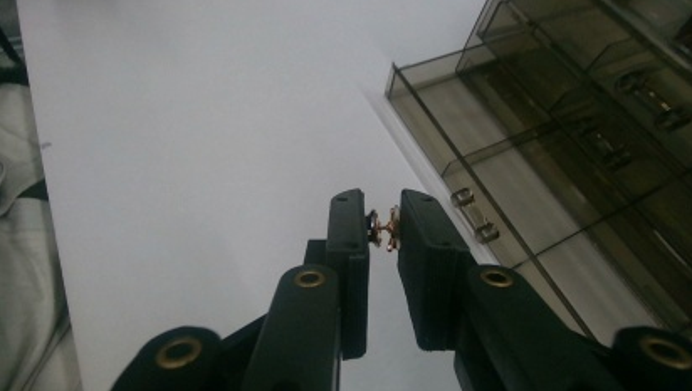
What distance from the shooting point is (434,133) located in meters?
0.23

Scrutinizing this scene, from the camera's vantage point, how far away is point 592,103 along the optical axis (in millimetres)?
204

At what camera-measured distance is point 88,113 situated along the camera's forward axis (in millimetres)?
231

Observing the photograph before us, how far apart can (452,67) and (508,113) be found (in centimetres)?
5.3

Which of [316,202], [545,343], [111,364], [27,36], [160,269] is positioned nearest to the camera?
[545,343]

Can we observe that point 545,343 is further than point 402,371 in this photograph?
No

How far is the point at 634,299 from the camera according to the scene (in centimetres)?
21.4

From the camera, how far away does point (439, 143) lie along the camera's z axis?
0.23 m

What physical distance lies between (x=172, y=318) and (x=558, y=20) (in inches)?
10.33

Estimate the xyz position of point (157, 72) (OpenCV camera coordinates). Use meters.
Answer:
(-0.133, -0.086, 0.254)

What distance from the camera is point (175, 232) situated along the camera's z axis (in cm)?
20.1

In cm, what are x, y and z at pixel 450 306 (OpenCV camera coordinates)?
(2.1, 2.3, 7.4)

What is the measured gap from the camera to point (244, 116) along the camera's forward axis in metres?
0.25

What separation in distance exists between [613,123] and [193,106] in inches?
9.95

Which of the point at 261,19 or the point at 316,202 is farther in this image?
the point at 261,19

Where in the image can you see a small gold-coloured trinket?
[385,229]

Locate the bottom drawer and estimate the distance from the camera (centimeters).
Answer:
(524, 247), 18.9 centimeters

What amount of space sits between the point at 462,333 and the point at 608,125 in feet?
0.62

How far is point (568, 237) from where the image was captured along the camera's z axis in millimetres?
227

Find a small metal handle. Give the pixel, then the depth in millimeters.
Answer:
(474,215), 212 millimeters
